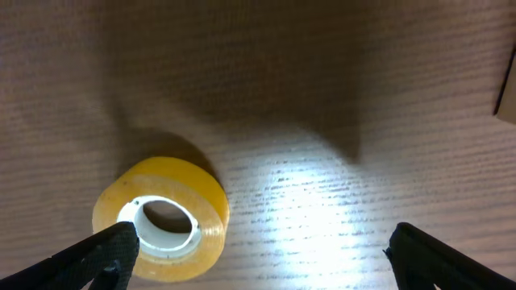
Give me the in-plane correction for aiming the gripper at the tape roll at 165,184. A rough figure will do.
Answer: Slide 0.04 metres left and 0.01 metres up.
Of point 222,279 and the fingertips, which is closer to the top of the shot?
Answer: The fingertips are closer to the top edge than point 222,279.
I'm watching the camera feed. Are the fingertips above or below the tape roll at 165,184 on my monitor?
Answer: The fingertips appear below the tape roll at 165,184 in the photo.
